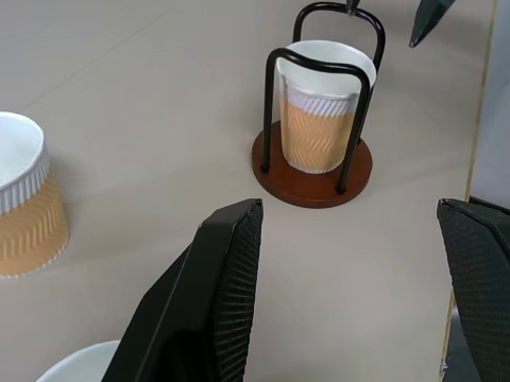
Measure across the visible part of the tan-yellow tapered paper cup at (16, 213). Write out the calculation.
Physical span ≈ 10.6 cm
Endpoints: (16, 275), (17, 115)
Span in the image = √((17 − 16)² + (275 − 115)²) = 160 px
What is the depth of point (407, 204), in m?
0.351
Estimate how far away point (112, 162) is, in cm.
35.3
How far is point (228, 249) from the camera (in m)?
0.073
